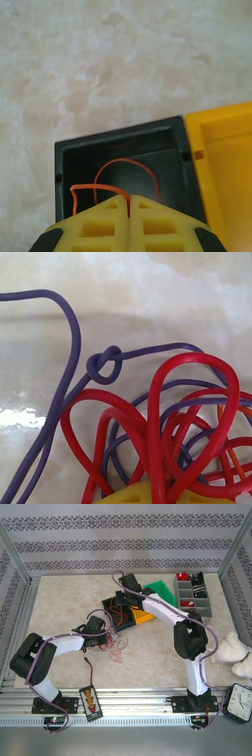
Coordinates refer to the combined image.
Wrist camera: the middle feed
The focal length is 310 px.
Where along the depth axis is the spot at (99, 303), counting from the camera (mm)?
Roughly 103 millimetres.
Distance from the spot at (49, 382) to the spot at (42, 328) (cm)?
Roughly 1.7 centimetres.
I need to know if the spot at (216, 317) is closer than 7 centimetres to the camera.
Nope.
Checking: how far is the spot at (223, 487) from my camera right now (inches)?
Roughly 2.8 inches.
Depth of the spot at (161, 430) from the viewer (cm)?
Roughly 9.3 centimetres.
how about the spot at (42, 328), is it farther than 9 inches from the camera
Nope.
